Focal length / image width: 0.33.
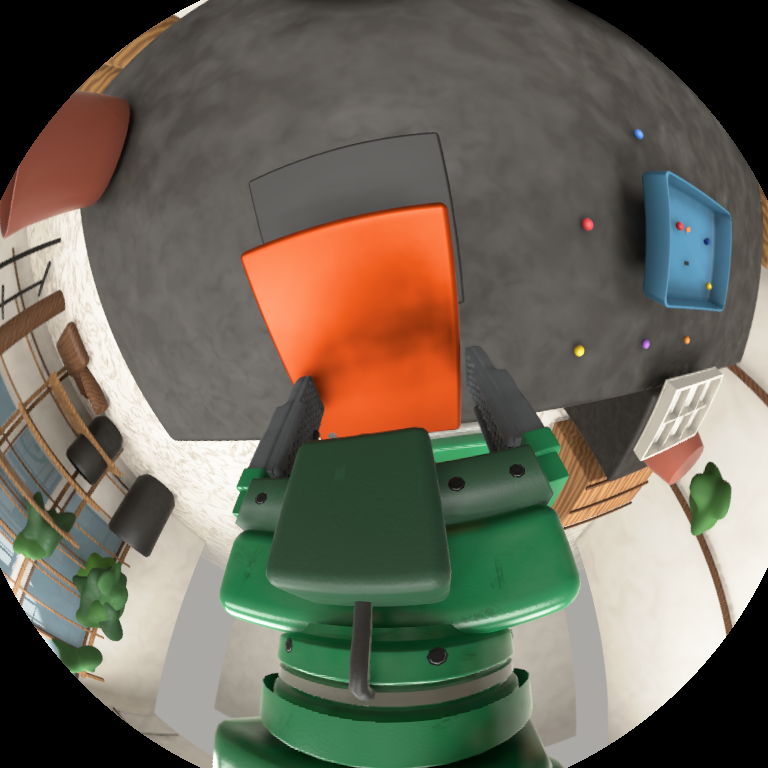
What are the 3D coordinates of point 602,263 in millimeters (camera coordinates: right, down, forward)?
(231, -127, 179)

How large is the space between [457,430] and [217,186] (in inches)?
40.65

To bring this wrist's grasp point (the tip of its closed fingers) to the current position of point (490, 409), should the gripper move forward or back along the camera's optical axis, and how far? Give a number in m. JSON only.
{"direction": "back", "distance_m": 0.056}

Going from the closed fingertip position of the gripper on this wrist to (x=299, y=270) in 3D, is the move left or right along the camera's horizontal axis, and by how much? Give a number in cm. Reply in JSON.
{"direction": "left", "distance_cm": 4.6}

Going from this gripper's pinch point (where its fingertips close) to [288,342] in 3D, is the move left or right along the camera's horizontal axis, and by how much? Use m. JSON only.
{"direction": "left", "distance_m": 0.060}

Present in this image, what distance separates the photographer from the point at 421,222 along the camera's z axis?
100 millimetres

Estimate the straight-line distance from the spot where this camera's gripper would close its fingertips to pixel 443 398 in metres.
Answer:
0.037

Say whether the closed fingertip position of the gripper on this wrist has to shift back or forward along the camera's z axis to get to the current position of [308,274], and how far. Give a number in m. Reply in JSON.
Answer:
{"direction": "back", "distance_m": 0.041}

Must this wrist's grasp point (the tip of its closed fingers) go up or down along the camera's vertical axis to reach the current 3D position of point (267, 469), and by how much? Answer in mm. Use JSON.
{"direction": "down", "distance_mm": 38}

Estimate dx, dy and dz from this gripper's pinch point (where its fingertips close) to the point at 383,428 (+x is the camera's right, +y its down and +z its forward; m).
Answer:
(-0.004, 0.035, 0.025)

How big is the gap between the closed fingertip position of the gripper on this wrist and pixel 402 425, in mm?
40

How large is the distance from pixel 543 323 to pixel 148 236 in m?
0.473

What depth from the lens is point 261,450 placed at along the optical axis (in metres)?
0.105

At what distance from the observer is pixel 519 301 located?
217 mm

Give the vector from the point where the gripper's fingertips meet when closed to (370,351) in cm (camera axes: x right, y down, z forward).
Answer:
(-1.1, -1.6, -1.4)

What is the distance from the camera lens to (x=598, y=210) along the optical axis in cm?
15.0

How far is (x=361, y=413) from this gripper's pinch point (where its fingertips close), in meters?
0.034

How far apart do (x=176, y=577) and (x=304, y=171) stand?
16.881 ft

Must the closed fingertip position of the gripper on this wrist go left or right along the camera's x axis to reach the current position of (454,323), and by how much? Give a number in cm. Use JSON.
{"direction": "right", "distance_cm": 3.4}

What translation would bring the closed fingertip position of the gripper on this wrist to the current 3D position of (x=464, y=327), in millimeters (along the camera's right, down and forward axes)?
(75, -53, 79)
